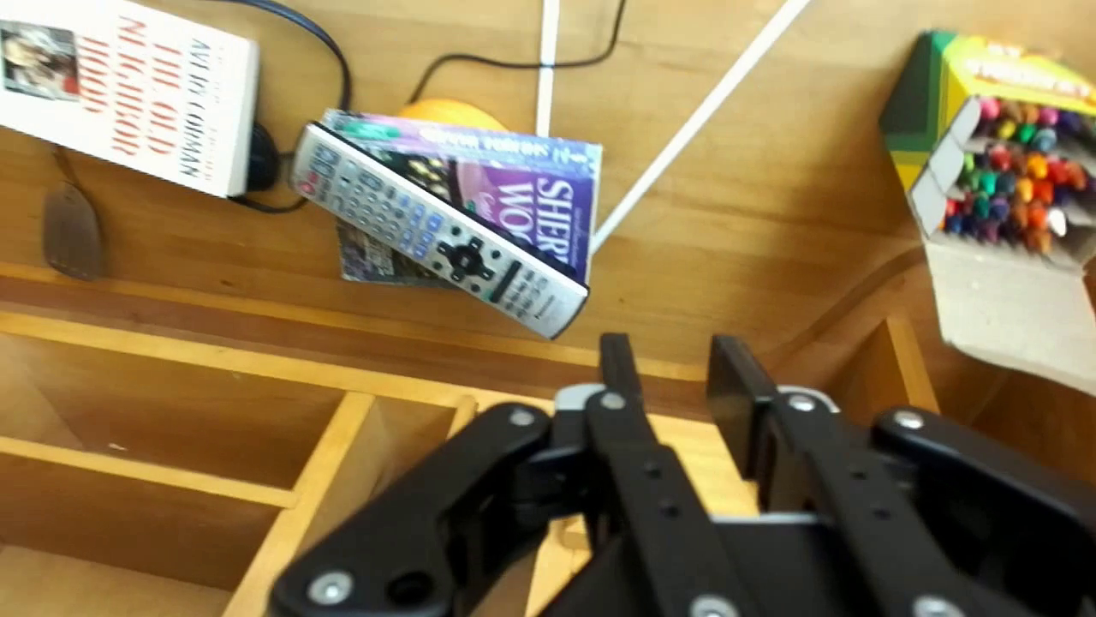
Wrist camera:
Compute the real length of the remote.
a: 118 millimeters
b: 193 millimeters
b
At what distance from the camera does the remote appear?
a: 389 millimeters
b: 239 millimeters
a
What's the as-the-crow-flies distance from the purple book at [519, 178] to the remote at [492, 264]?
a: 55 millimeters
b: 35 millimeters
a
